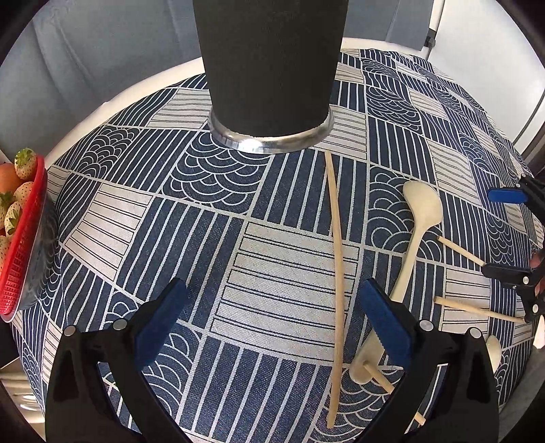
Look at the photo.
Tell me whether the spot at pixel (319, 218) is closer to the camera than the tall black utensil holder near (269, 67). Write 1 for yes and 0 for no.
0
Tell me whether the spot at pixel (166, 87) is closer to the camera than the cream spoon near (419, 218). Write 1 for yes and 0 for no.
0
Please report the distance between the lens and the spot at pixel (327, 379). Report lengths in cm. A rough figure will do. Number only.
9
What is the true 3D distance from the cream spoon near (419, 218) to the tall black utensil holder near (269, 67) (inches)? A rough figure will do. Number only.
5
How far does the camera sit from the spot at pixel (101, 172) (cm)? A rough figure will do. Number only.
15
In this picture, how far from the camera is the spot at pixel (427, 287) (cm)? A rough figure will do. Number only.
11
